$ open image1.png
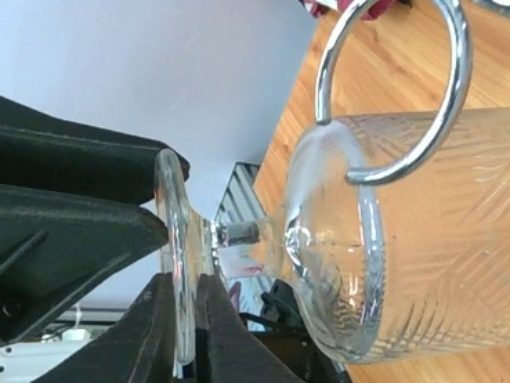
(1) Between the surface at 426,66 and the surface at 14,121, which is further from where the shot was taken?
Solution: The more distant is the surface at 426,66.
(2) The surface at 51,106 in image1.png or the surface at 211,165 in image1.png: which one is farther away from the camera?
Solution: Probably the surface at 211,165 in image1.png.
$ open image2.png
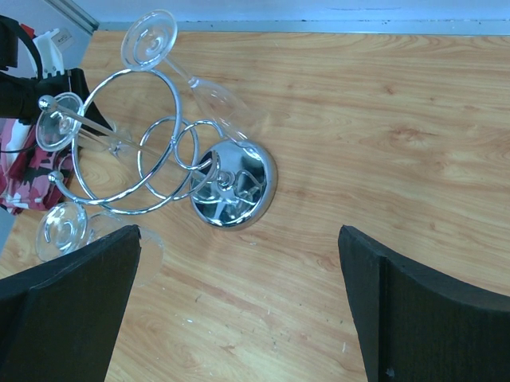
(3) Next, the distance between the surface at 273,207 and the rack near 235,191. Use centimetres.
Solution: Straight line: 6.2cm.
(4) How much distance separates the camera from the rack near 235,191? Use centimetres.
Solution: About 51.3cm.
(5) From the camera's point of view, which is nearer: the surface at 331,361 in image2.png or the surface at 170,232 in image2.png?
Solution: The surface at 331,361 in image2.png.
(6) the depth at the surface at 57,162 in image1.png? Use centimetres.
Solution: 17.9cm.
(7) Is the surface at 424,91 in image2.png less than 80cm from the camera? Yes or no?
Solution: yes
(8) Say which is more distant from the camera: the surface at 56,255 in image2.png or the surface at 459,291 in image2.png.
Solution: The surface at 56,255 in image2.png is deeper.
